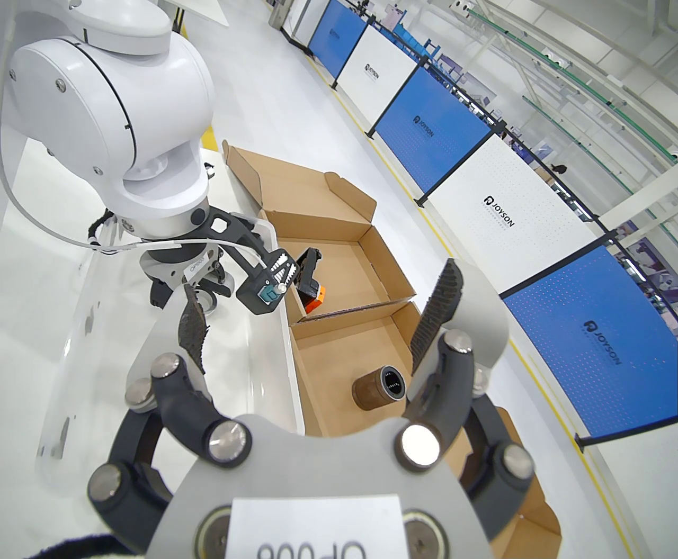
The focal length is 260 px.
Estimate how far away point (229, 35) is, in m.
2.960
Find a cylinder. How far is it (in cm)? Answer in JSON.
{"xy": [382, 387], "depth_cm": 36.0}
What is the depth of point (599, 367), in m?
1.947
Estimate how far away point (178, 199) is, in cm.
19.3
